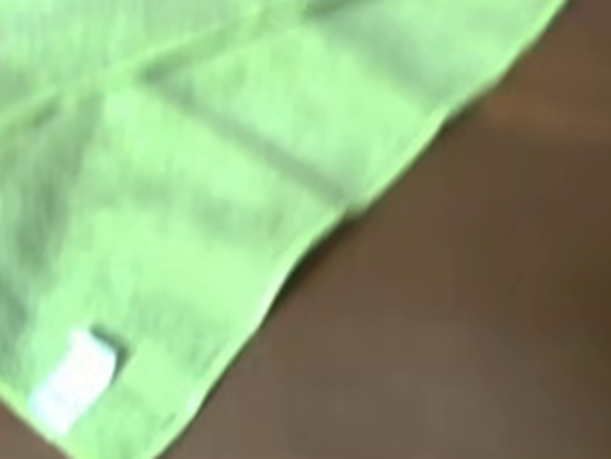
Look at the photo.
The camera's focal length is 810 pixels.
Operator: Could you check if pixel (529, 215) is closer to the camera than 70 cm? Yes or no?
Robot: yes
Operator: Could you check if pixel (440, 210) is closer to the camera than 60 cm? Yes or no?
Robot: yes
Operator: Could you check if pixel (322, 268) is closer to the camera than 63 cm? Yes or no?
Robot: yes
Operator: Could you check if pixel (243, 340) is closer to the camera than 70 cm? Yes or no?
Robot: yes
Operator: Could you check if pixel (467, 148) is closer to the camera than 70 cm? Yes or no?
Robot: yes
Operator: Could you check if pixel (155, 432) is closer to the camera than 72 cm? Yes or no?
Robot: yes
